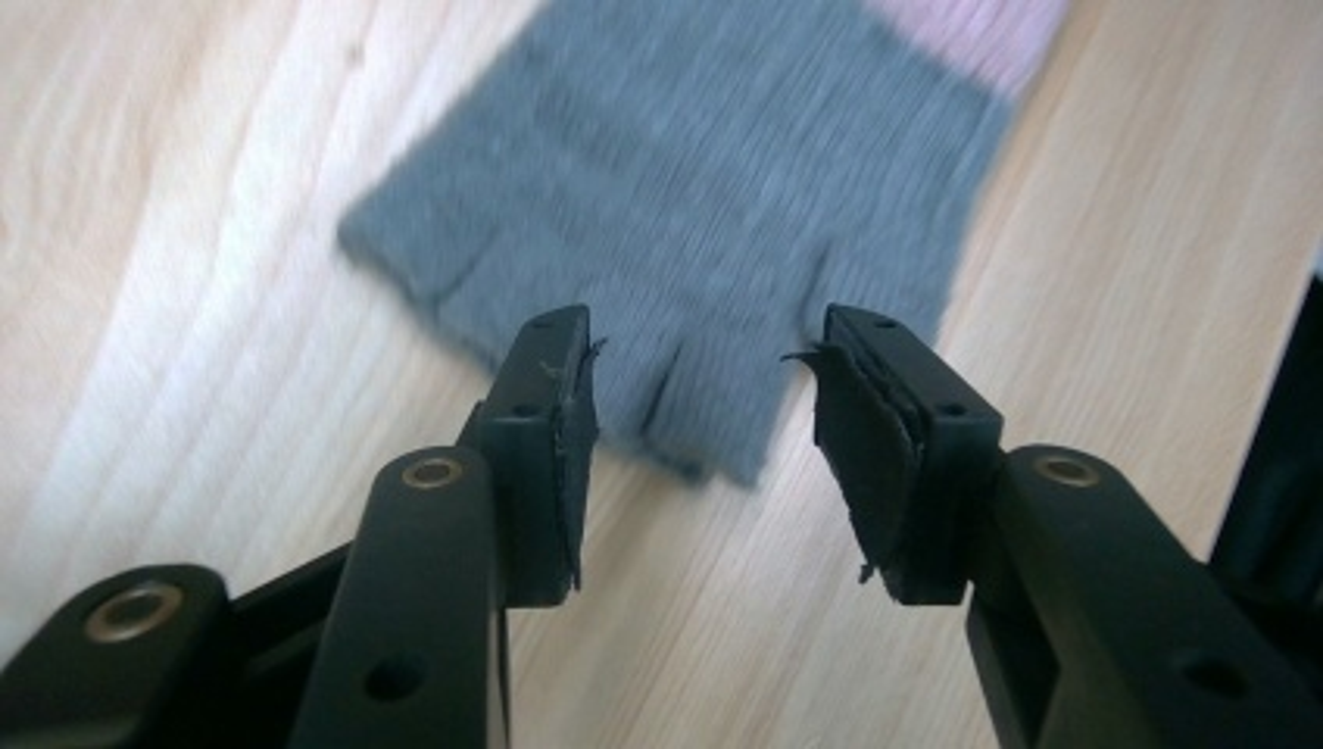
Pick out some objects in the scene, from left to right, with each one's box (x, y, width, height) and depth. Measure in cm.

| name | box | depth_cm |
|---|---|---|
| black object | [0, 306, 596, 443] | 6.1 |
| gray cloth | [340, 0, 671, 484] | 15.8 |
| black object | [802, 306, 521, 440] | 6.1 |

